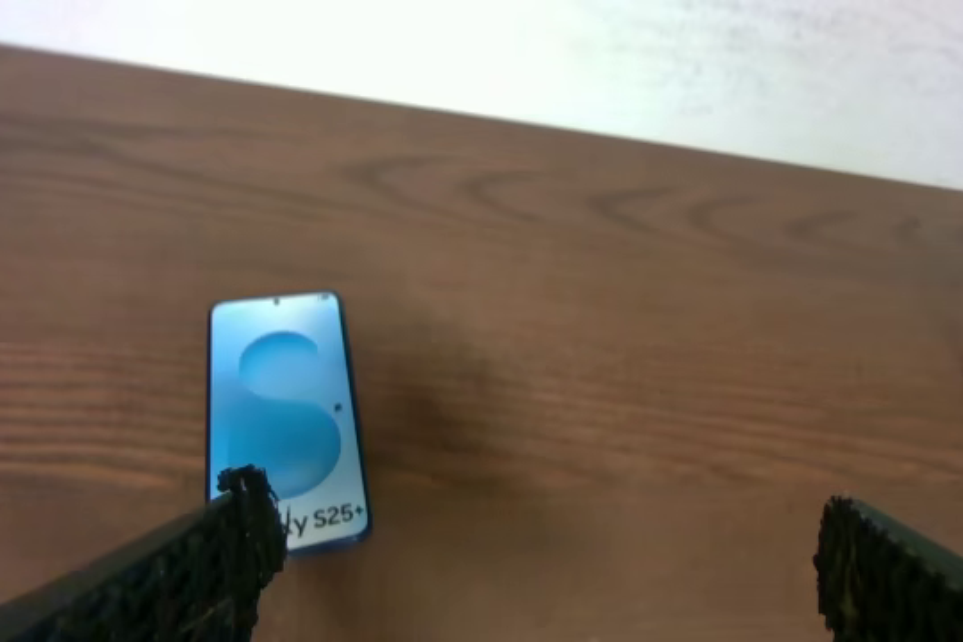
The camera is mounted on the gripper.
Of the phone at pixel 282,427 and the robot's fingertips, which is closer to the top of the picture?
the phone at pixel 282,427
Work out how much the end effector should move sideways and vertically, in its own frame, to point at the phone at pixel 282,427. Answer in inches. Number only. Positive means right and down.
(-5.6, 4.5)
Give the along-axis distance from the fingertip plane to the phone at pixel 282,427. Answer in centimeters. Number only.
18.1
